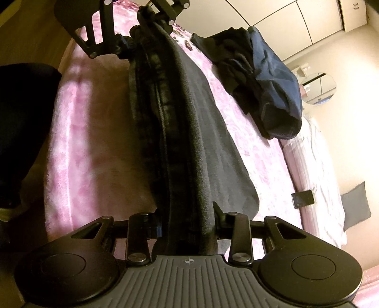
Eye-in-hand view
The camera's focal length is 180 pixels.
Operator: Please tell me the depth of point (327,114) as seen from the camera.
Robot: roughly 1633 millimetres
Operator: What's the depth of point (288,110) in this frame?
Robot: roughly 512 millimetres
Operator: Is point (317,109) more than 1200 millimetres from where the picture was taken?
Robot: yes
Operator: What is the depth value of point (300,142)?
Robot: roughly 794 millimetres
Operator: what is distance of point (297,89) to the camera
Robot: roughly 507 millimetres
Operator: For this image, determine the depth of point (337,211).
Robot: roughly 1006 millimetres
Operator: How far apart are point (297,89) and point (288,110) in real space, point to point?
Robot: roughly 103 millimetres
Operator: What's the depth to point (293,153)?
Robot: roughly 800 millimetres
